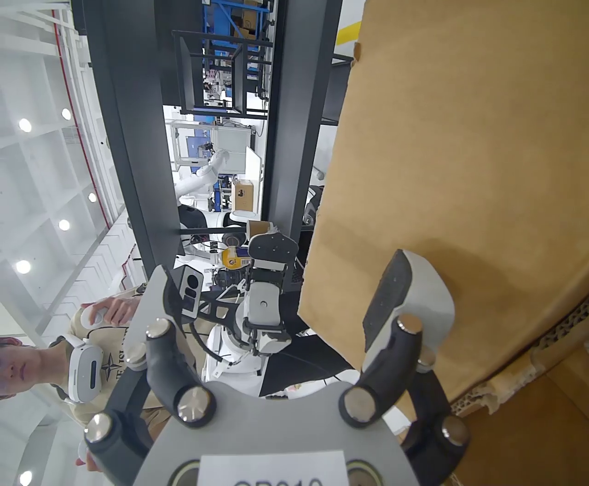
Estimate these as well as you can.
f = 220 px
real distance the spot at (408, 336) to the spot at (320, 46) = 457 mm
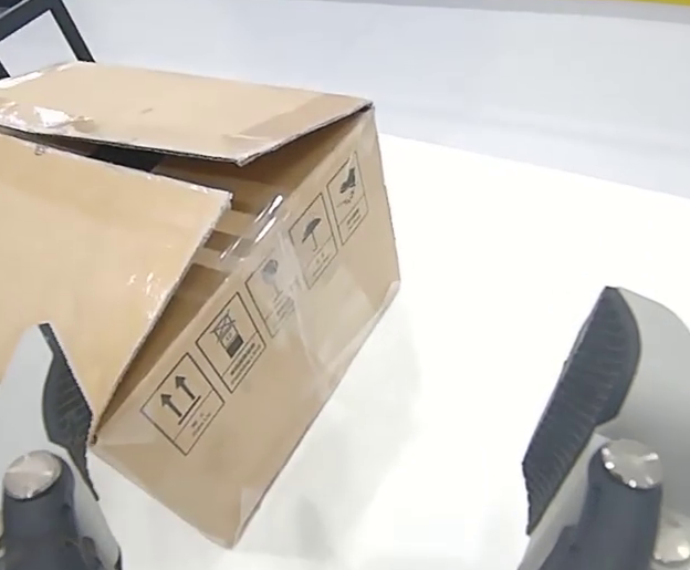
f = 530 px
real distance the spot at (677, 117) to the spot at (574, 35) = 544 mm
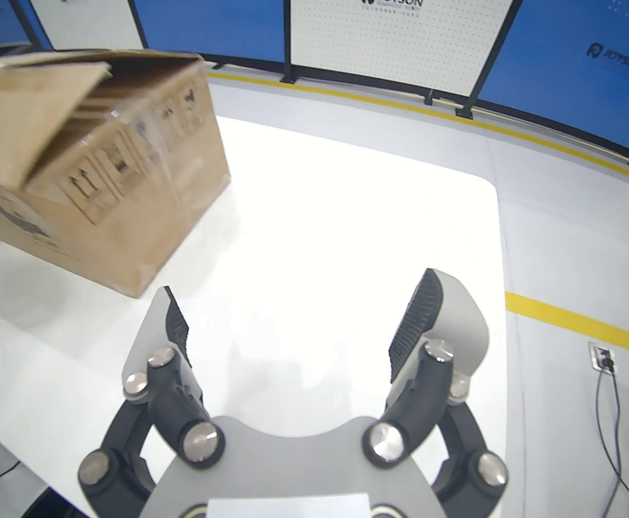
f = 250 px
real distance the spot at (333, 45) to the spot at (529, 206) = 1830 mm
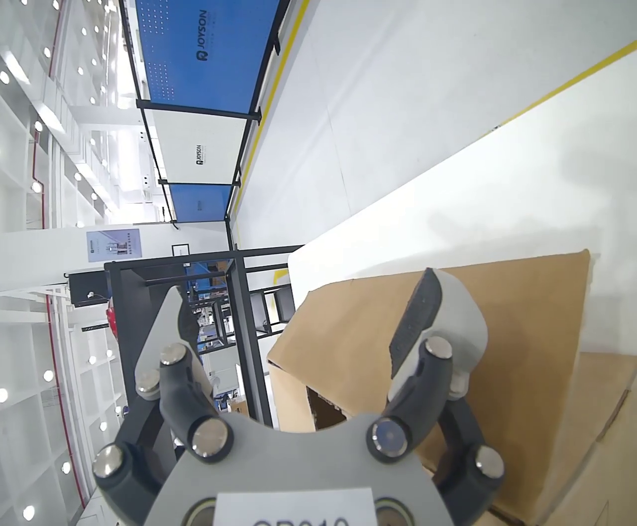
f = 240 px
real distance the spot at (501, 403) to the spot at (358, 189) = 1328 mm
